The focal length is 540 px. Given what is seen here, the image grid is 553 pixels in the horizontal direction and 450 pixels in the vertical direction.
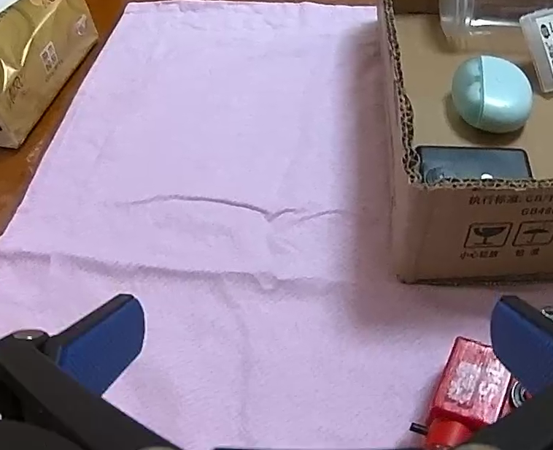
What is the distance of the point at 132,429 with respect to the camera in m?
0.071

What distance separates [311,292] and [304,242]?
0.030 m

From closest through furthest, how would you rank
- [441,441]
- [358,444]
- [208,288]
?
[441,441] → [358,444] → [208,288]

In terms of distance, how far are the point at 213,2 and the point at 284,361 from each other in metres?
0.319

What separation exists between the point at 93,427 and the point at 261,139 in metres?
0.275

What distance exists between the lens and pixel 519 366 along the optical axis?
11.5 cm

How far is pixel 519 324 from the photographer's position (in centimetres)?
11.6

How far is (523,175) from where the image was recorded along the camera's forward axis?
270 mm

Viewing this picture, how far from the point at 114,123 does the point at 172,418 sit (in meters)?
0.205

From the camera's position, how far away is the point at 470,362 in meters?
0.210

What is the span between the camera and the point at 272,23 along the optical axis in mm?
410

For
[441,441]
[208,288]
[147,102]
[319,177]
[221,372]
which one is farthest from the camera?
[147,102]

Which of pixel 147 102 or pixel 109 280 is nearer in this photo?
pixel 109 280

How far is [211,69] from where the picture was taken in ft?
1.246

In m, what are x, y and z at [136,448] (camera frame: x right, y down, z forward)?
(-0.019, 0.030, 0.067)

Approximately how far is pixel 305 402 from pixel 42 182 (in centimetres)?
21.3

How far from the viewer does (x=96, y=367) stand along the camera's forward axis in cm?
11.5

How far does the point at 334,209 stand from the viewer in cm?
29.5

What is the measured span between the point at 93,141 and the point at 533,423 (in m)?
0.327

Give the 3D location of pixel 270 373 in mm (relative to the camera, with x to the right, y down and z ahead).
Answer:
(-3, 68, 242)

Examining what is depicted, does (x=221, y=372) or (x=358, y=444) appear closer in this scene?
(x=358, y=444)

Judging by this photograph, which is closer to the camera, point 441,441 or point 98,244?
point 441,441

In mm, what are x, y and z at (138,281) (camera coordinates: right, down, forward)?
(-72, 30, 276)
